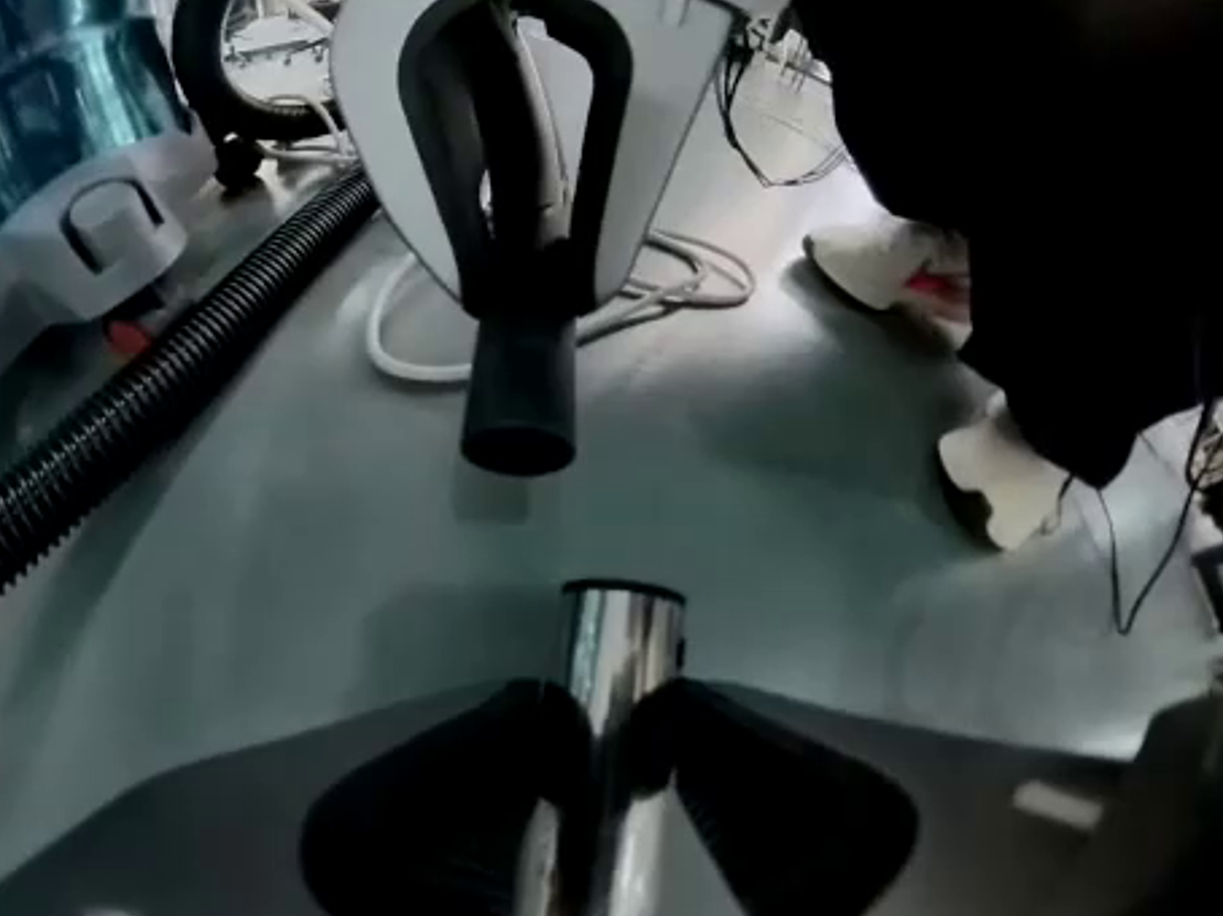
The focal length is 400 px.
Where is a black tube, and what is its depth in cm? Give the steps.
Pixel: (521, 373)
Edges: (467, 397), (575, 397)
Apparent size = 575 - 467 = 108 px
True size ≈ 2.8 cm
Distance = focal length · true size / apparent size = 400 · 2.8 / 108 = 10.4 cm
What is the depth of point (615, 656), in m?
0.095
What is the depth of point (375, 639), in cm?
13.2
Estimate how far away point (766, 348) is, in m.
0.264
